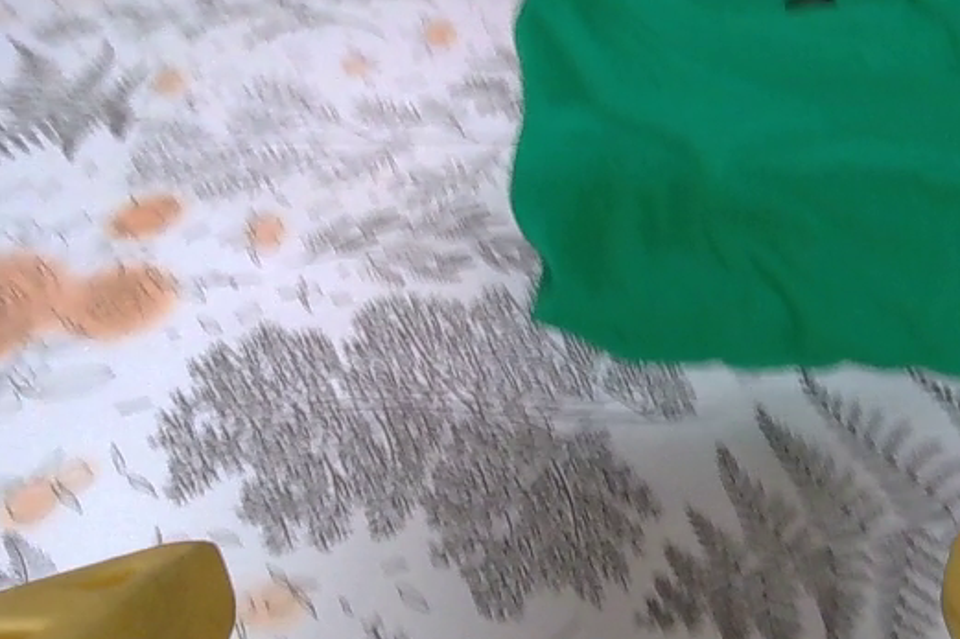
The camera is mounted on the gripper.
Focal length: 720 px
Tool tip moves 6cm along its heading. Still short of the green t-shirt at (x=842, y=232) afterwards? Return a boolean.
true

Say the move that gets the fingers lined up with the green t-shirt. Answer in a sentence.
Slide 7.6cm to the right and 0.1cm up.

